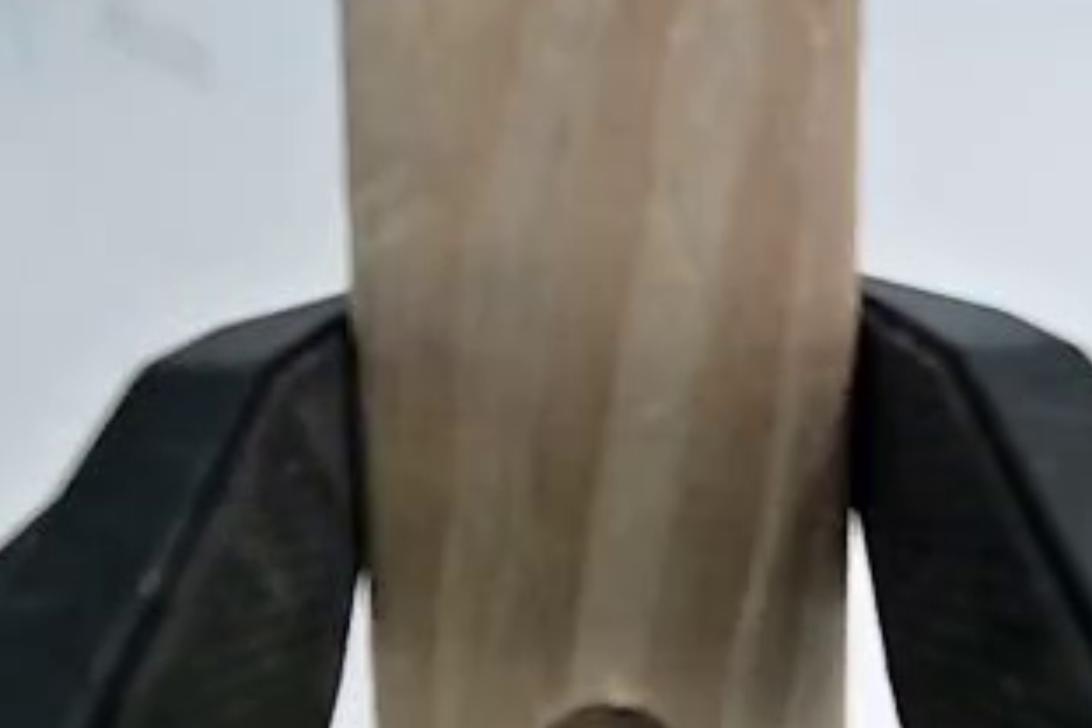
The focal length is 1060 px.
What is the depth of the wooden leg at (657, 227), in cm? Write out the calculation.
Actual size ≈ 3.8 cm
Endpoints: (355, 227), (852, 227)
Size in the image = 852 - 355 = 497 px
Distance = focal length * actual size / size in the image = 1060 * 3.8 / 497 = 8.1 cm
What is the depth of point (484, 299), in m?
0.081
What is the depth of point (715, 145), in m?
0.079
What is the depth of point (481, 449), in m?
0.083
